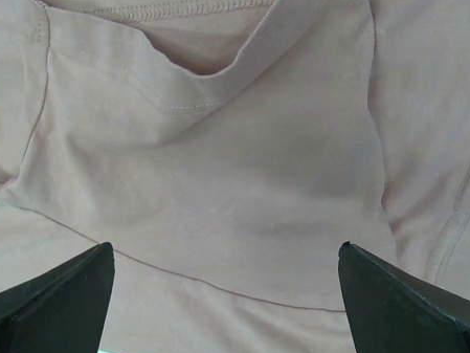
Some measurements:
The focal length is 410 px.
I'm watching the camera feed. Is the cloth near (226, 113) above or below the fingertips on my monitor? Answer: In the picture, the cloth near (226, 113) is above the fingertips.
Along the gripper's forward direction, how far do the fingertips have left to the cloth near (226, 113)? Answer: Still 7.6cm.
